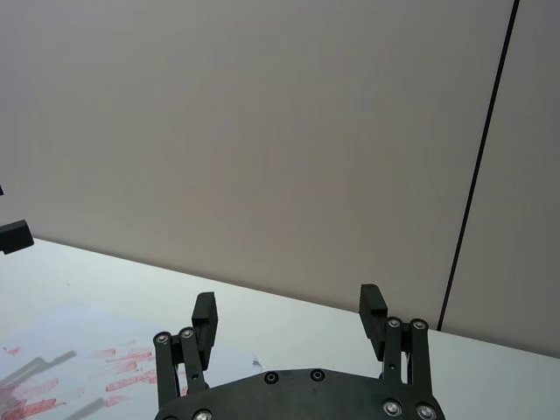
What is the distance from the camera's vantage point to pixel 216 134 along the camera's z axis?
1.581 feet

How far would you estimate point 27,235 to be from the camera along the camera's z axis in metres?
0.26

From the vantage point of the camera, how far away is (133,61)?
48.9cm

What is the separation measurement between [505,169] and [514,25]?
149mm

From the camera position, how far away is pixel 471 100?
1.256 feet

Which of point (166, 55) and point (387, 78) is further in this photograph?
point (166, 55)

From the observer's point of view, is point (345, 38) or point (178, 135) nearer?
point (345, 38)

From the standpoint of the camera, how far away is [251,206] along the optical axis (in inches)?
19.55

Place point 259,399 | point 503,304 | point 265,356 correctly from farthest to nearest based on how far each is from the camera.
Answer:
point 503,304, point 265,356, point 259,399

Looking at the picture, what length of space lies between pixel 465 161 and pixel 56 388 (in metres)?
0.50

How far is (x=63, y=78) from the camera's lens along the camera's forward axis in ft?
1.73

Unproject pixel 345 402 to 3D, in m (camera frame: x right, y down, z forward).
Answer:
(0.018, 0.053, 0.094)

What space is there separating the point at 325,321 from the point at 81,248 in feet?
1.50

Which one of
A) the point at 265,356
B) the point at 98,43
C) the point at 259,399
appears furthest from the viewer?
the point at 98,43

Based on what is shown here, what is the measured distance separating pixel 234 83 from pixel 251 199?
6.28 inches

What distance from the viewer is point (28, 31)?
0.52 meters

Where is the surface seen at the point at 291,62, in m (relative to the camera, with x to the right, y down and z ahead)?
(0.012, -0.184, 0.428)

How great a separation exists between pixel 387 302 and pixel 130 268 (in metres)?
0.38

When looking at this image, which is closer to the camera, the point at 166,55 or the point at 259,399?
the point at 259,399

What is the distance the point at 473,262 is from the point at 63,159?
0.65m

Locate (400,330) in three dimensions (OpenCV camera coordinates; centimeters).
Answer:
(4.9, 4.9, 14.0)

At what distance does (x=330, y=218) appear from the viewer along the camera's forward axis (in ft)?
1.53

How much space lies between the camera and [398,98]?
40.4 cm
